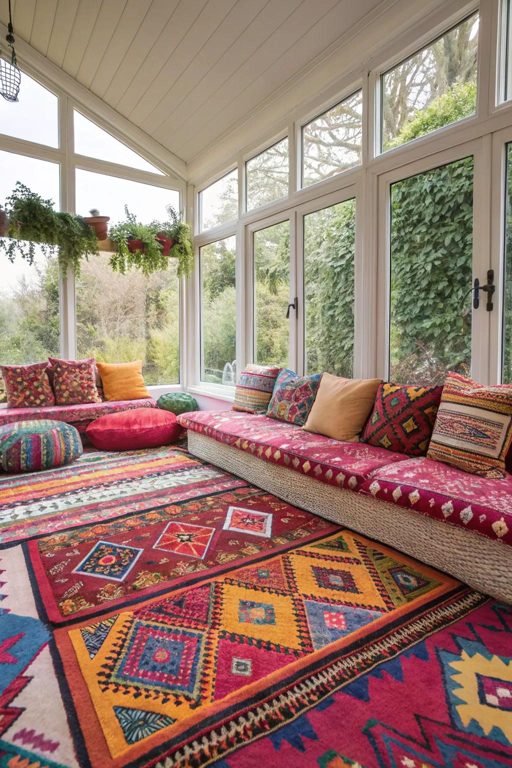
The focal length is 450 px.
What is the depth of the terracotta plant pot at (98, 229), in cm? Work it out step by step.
Opposite edges: (83, 220), (109, 220)
Actual span ≈ 28.0 cm
Apparent span = 109 − 83 = 26 px
Depth = focal length × actual span / apparent span = 450 × 28.0 / 26 = 484.6 cm
